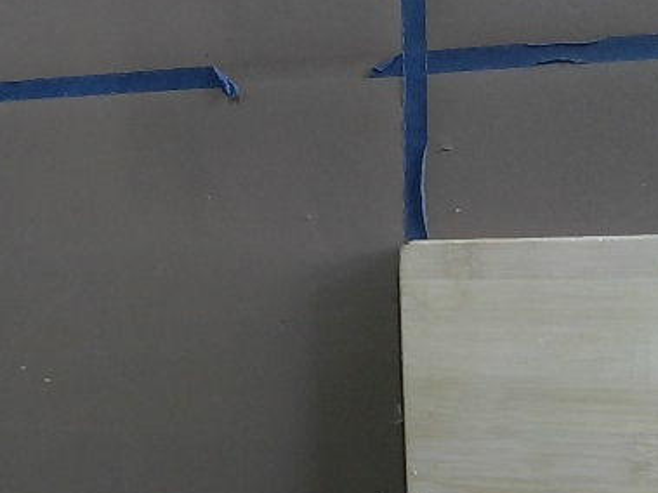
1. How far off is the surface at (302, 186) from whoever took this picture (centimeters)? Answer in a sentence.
It's 34.6 cm away.
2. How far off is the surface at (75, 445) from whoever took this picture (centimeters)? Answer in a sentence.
It's 36.5 cm away.
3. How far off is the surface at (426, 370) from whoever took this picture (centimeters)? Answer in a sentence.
It's 32.2 cm away.
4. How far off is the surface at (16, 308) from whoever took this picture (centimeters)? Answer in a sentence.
It's 37.0 cm away.
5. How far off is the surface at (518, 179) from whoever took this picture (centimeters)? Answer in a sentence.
It's 33.1 cm away.
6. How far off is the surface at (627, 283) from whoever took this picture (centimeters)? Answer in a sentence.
It's 31.0 cm away.
